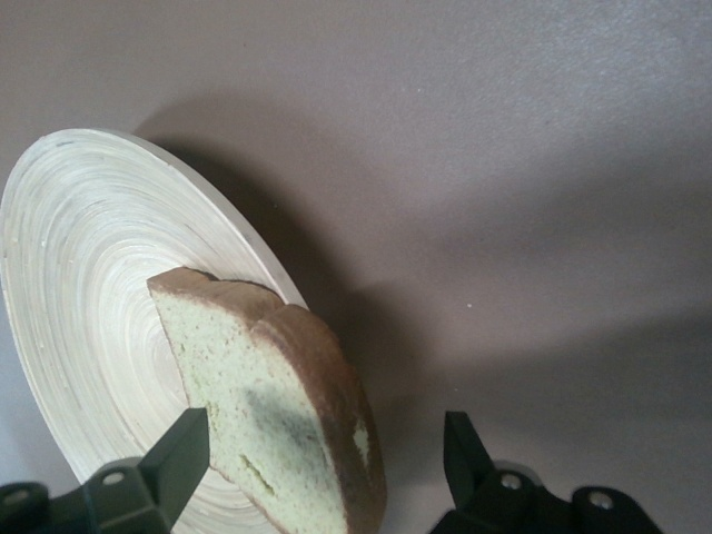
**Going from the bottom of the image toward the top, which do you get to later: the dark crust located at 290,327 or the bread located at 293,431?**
the dark crust

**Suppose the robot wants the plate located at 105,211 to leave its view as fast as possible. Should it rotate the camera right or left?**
right

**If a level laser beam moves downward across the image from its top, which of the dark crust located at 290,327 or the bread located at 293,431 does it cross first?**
the dark crust

